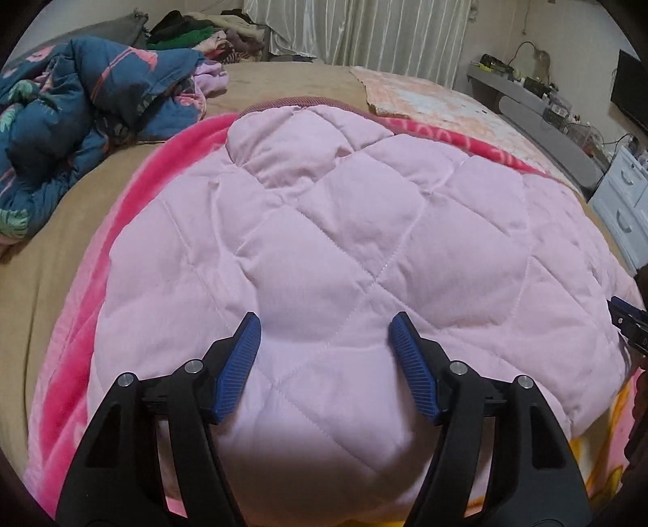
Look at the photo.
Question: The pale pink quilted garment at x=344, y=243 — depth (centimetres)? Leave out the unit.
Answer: 12.3

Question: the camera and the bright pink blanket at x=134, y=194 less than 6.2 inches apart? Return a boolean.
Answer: False

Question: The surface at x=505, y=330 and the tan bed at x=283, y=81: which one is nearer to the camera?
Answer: surface at x=505, y=330

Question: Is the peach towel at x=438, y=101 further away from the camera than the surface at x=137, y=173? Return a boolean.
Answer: True

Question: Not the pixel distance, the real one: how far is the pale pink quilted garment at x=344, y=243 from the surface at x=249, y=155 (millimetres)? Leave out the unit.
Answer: 111

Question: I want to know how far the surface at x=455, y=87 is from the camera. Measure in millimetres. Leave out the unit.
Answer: 1869

